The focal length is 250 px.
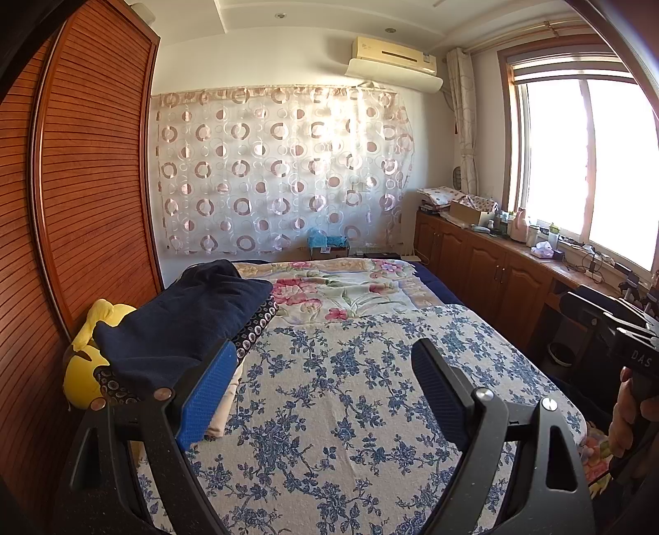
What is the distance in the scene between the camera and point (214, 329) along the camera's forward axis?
0.286 m

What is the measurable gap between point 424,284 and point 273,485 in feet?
4.154

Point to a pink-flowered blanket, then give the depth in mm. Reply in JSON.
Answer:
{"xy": [342, 287], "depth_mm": 1250}

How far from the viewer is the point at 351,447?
0.878 ft

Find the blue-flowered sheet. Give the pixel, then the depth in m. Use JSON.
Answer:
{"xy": [349, 391], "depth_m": 0.358}

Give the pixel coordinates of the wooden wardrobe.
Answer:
(82,185)

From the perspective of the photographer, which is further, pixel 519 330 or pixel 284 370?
pixel 519 330

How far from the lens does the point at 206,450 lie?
0.243 metres

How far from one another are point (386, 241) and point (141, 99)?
2.166m

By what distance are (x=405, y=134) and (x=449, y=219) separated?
0.869 m

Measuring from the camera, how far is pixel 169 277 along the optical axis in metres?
2.092

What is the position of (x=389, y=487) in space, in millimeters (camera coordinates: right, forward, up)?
(75, 209, -243)

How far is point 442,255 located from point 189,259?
2184 millimetres

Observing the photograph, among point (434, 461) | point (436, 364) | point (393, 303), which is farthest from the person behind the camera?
point (393, 303)

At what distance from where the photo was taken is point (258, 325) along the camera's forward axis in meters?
0.345

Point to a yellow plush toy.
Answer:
[86, 353]

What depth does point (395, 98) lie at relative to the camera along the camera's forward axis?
5.899ft

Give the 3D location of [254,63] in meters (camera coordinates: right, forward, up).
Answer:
(-0.580, 1.513, 1.772)

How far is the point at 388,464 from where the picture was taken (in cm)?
23.9

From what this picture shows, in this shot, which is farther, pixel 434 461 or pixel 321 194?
pixel 321 194

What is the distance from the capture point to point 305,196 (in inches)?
80.65
